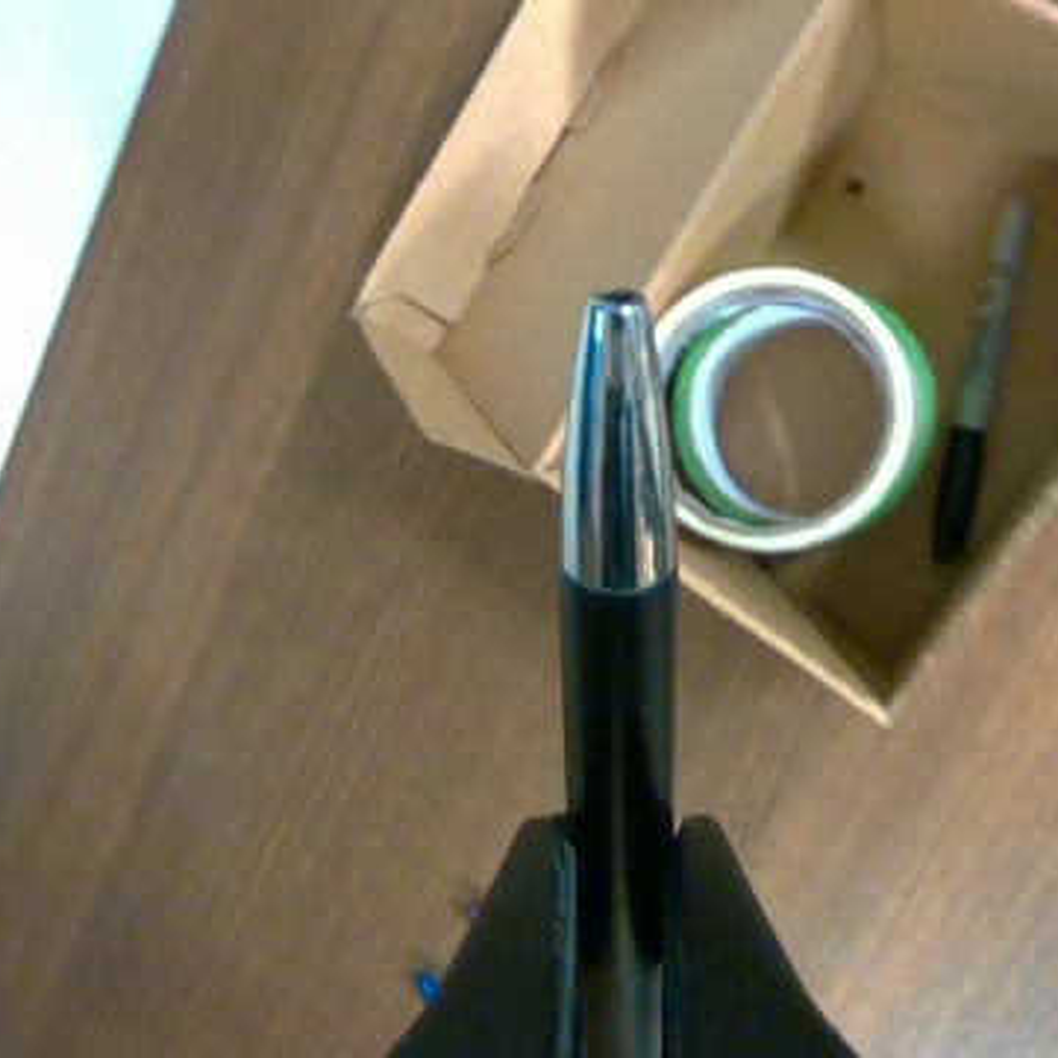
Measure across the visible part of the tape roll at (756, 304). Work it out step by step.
Physical size ≈ 8.8 cm
Edge pixels: (784, 268), (817, 545)
Size in the image = sqrt((817 - 784)^2 + (545 - 268)^2) = 279 px
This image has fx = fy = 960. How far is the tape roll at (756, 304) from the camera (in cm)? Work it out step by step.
Depth = focal length * physical size / size in the image = 960 * 8.8 / 279 = 30.3 cm
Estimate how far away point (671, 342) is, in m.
0.313
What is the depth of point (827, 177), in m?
0.372
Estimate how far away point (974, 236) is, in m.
0.359
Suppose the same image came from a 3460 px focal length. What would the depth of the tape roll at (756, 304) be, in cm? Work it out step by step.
Depth = focal length * physical size / size in the image = 3460 * 8.8 / 279 = 109.1 cm
